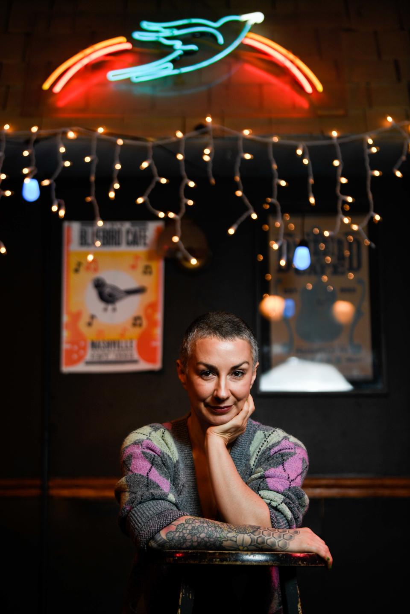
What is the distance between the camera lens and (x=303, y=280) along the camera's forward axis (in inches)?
170

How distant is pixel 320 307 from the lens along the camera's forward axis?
4.29 metres

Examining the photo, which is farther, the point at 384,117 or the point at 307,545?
the point at 384,117

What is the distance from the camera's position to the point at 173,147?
381 cm

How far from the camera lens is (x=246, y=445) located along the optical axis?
2205 millimetres

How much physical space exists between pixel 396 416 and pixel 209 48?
267cm

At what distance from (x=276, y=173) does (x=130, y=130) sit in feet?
3.14

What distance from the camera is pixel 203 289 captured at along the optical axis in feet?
14.2

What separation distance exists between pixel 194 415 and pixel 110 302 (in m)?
2.20

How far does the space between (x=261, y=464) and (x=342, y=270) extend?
2.44 meters

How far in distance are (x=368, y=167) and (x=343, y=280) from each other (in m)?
0.79

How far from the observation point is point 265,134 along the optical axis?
3.74m

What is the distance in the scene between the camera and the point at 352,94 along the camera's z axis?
389 cm

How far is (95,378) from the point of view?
14.0ft

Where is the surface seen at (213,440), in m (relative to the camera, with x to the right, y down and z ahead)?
(0.03, 0.43, 2.01)

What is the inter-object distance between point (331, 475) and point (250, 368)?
2268mm

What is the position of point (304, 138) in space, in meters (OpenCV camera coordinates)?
(0.59, -1.01, 3.76)

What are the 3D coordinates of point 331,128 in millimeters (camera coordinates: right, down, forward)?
(758, -1068, 3762)

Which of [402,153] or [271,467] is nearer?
[271,467]

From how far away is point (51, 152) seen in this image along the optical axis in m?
3.91

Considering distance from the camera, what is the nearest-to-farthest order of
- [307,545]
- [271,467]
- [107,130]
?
[307,545]
[271,467]
[107,130]

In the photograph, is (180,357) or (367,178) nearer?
(180,357)

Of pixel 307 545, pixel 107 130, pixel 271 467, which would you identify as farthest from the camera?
pixel 107 130
